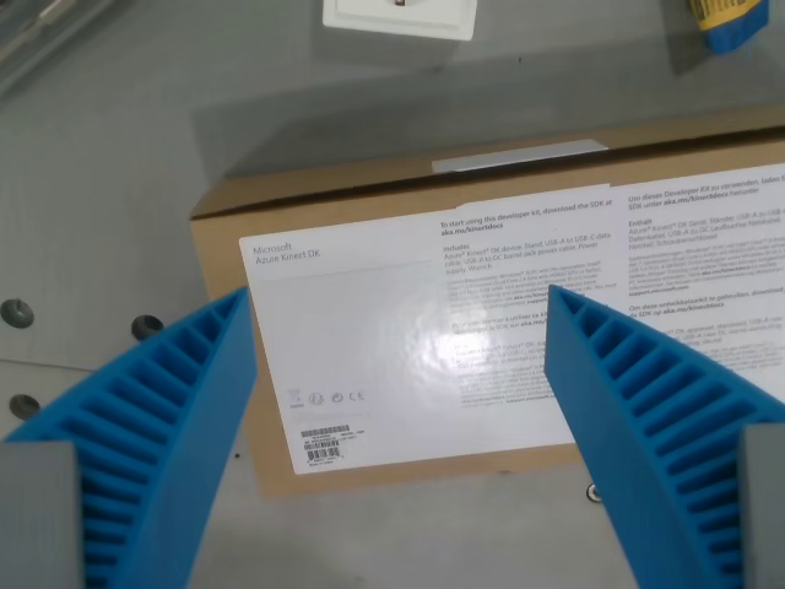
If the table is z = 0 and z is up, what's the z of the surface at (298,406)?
~6.4 centimeters
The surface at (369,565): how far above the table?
~0.0 centimeters
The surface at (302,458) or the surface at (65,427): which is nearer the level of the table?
the surface at (302,458)
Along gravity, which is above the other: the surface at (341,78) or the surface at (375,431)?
the surface at (375,431)
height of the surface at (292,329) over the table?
~6.3 centimeters
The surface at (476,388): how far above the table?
~6.4 centimeters
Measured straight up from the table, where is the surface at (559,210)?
~6.1 centimeters
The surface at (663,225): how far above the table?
~6.2 centimeters
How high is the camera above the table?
~36.3 centimeters
